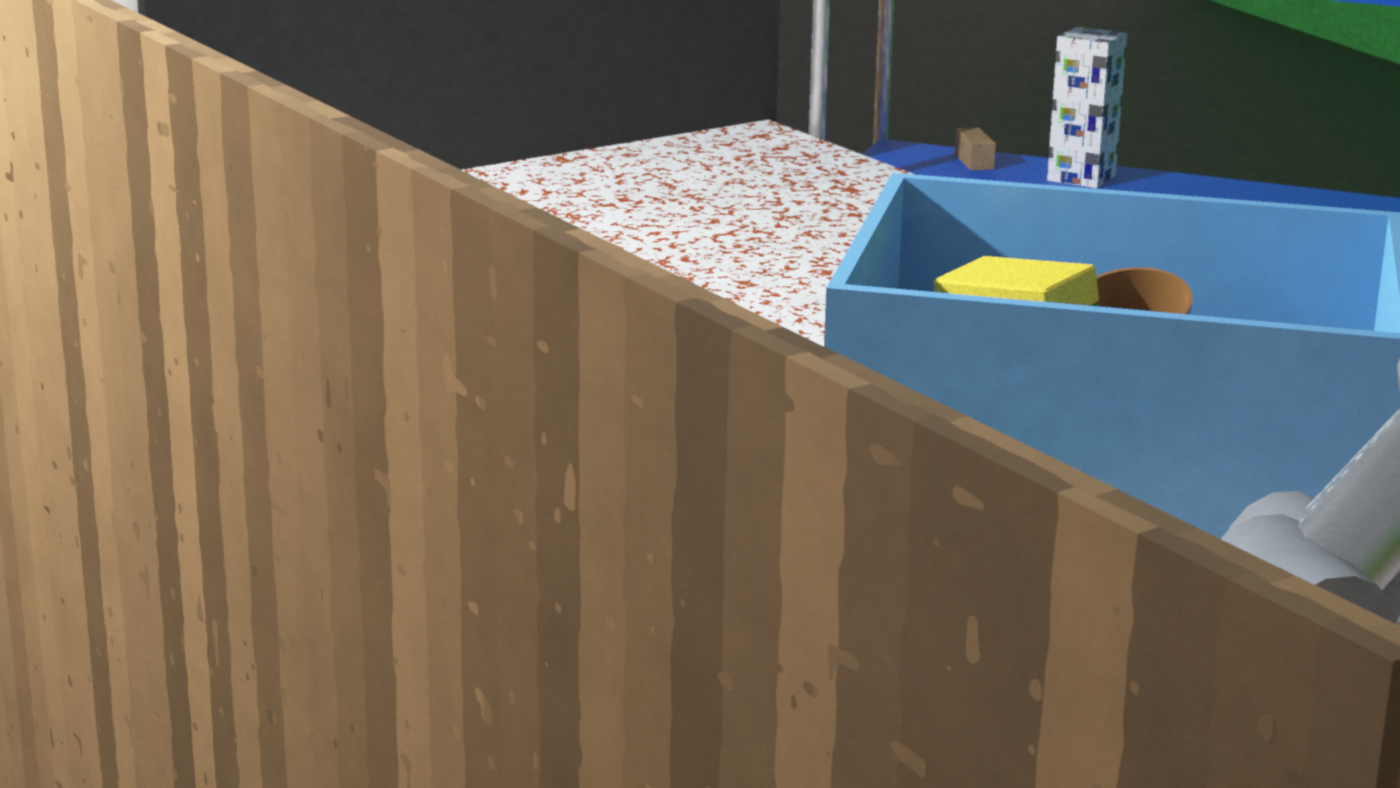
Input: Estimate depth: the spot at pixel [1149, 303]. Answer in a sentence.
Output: Its depth is about 1.8 m.
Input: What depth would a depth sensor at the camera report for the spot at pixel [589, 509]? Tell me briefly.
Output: Looks like 1.1 m.
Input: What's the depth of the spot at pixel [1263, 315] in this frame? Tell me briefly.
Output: Maybe 1.9 m.
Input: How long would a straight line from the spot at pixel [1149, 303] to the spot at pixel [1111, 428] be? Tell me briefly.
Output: roughly 0.2 m
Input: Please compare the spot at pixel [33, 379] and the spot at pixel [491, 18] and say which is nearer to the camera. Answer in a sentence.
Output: The spot at pixel [33, 379] is closer.
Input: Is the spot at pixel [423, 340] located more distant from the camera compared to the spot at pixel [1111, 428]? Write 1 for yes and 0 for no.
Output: 0
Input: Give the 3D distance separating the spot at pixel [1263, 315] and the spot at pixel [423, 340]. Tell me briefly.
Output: ~0.9 m
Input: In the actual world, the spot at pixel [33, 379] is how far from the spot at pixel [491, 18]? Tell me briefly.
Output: About 1.0 m.
